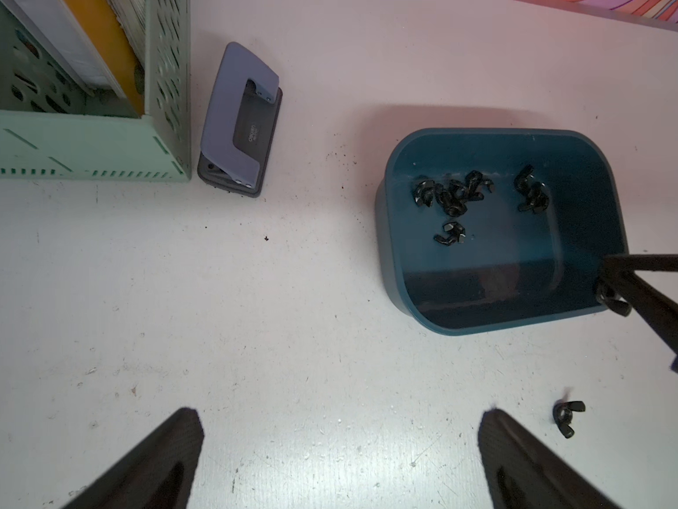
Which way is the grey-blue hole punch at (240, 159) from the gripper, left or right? left
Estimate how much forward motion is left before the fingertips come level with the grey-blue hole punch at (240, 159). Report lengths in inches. roughly 7.5 inches
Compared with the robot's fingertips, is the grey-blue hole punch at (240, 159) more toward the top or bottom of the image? top
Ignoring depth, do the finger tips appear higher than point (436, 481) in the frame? yes
